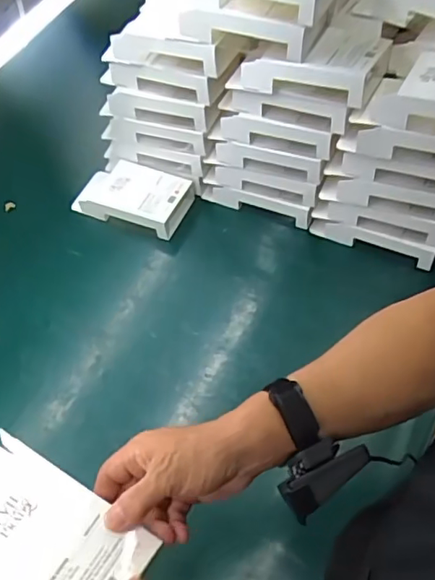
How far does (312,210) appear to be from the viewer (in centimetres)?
83.5

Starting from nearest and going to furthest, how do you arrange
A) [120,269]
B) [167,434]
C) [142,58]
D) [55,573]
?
[55,573], [167,434], [142,58], [120,269]

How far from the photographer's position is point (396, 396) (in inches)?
17.19

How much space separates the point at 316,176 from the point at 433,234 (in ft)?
0.596

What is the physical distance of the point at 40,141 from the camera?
0.905 metres

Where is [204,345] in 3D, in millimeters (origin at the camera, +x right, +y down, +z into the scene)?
(-18, 81, 760)

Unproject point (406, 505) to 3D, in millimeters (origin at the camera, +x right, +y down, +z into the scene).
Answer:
(145, 167, 402)

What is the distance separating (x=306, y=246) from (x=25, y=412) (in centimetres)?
48.0

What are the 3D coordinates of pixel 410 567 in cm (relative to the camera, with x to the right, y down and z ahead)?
(12.7, 18.3, 34.0)

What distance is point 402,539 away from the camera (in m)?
0.376

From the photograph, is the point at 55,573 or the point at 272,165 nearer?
the point at 55,573

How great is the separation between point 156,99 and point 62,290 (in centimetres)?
31.3

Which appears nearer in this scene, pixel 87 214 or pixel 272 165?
pixel 272 165

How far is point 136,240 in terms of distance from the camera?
89.4cm

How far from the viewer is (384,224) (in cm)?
78.8

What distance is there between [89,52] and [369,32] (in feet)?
1.248

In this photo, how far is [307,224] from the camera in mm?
859

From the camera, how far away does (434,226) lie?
75.0 centimetres

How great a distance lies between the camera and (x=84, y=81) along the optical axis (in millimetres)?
829

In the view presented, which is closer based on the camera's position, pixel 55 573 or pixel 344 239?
pixel 55 573

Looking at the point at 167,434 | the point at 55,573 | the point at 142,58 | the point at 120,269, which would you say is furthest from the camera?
the point at 120,269

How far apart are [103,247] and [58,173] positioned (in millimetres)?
157

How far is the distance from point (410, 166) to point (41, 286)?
0.552 m
